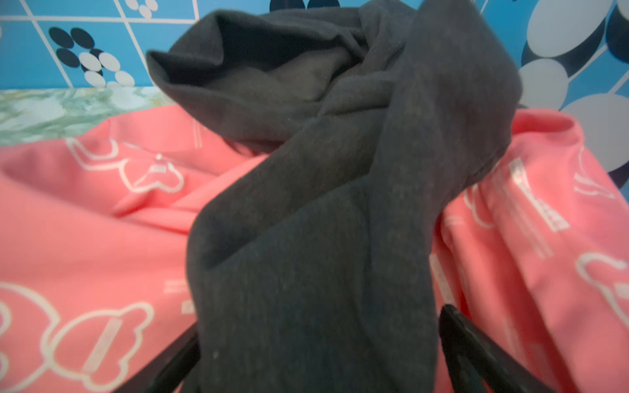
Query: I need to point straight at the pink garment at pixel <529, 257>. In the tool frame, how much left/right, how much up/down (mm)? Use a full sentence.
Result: The sideways and vertical offset from the gripper's axis to the pink garment at pixel <529, 257> is 81 millimeters to the right and 25 millimeters up.
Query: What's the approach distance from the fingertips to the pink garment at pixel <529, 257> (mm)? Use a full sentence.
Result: The fingertips would draw level with the pink garment at pixel <529, 257> after a forward move of 6 millimeters.
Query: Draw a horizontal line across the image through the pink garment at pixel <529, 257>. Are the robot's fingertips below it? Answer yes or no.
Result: Yes.
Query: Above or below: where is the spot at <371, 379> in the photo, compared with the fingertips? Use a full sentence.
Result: The spot at <371, 379> appears below the fingertips in the photo.
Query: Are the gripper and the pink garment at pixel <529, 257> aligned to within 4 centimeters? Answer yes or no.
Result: no
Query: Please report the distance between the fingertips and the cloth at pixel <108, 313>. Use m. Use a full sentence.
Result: The distance from the fingertips to the cloth at pixel <108, 313> is 0.099 meters.
